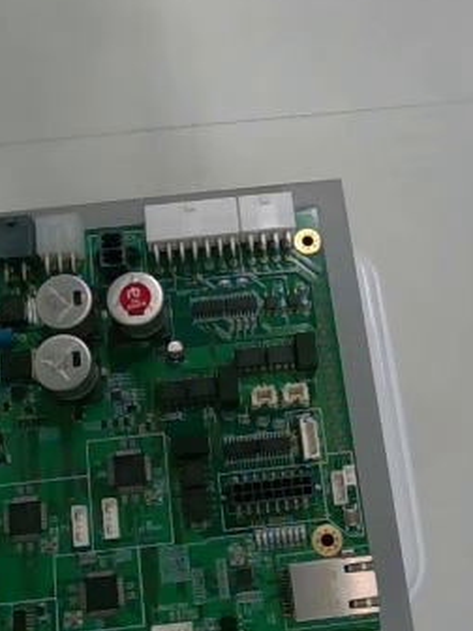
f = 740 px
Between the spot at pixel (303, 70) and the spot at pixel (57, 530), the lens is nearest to the spot at pixel (57, 530).
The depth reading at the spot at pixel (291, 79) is 17.6 inches.
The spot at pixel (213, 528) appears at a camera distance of 8.9 inches.
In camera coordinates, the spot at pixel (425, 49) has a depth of 17.9 inches.
